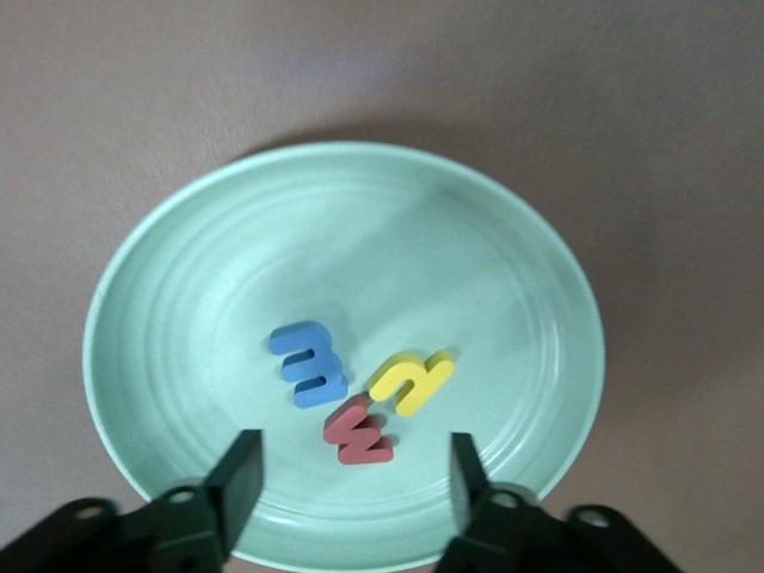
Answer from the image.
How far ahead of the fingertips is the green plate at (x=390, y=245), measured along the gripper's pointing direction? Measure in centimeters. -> 1.9 cm.
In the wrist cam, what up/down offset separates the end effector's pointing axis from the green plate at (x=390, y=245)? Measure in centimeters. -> Up 7.8 cm.
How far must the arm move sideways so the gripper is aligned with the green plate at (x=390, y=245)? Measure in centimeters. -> Right 1.2 cm.
